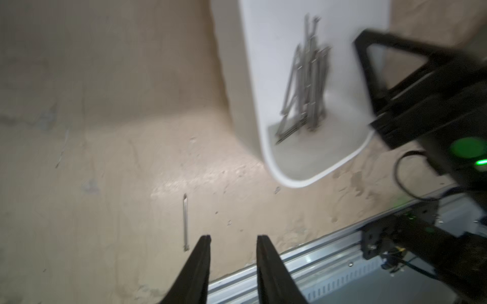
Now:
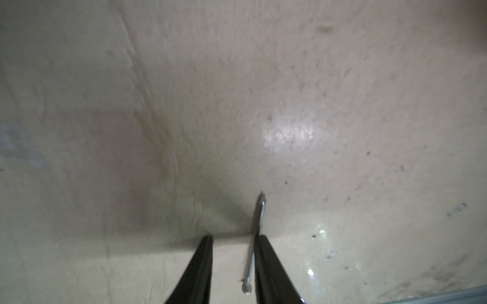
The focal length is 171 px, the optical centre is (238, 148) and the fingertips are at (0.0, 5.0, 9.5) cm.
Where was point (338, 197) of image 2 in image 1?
[219, 192]
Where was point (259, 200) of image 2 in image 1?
[184, 199]
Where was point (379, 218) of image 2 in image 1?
[243, 199]
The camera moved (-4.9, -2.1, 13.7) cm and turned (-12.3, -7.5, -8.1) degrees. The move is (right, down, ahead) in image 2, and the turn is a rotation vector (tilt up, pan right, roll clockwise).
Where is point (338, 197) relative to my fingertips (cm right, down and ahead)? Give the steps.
Same point in image 1: (219, 192)
Lens distortion: small
Corrected for the turn = (219, 192) rotated by (12.3, 7.5, 8.1) degrees = (238, 153)
Parallax in x = 238 − 338 = -100 px
Pixels from centre = 238 − 238 = 0 px
Depth = (focal length × move right − pixels from centre × move ahead) ÷ parallax = (171 × (-4.9) − 0 × 13.7) ÷ (-100) = (-837.9 − 0) ÷ (-100) = -837.9 ÷ (-100) = 8.4 cm
Right of the camera = (x − centre x) × depth ÷ focal length = (338 − 238) × 8.4 ÷ 171 = 4.9 cm
Down from the camera = (y − centre y) × depth ÷ focal length = (197 − 148) × 8.4 ÷ 171 = 2.4 cm
From the fingertips = (right, down, depth) − fingertips = (4.9, 2.4, 8.4) − (0.0, 5.0, 9.5) = (4.9, -2.6, -1.1) cm
Would closing now pinch that exact spot? no
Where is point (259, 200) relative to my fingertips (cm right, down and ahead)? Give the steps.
Same point in image 1: (184, 199)
Lens distortion: small
Corrected for the turn = (184, 199) rotated by (12.3, 7.5, 8.1) degrees = (206, 154)
Parallax in x = 206 − 259 = -53 px
Pixels from centre = 206 − 238 = -32 px
Depth = (focal length × move right − pixels from centre × move ahead) ÷ parallax = (171 × (-4.9) − (-32) × 13.7) ÷ (-53) = (-837.9 − (-438.4)) ÷ (-53) = -399.5 ÷ (-53) = 7.5 cm
Right of the camera = (x − centre x) × depth ÷ focal length = (259 − 238) × 7.5 ÷ 171 = 0.9 cm
Down from the camera = (y − centre y) × depth ÷ focal length = (200 − 148) × 7.5 ÷ 171 = 2.3 cm
From the fingertips = (right, down, depth) − fingertips = (0.9, 2.3, 7.5) − (0.0, 5.0, 9.5) = (0.9, -2.7, -2.0) cm
Would closing now pinch that exact spot? no
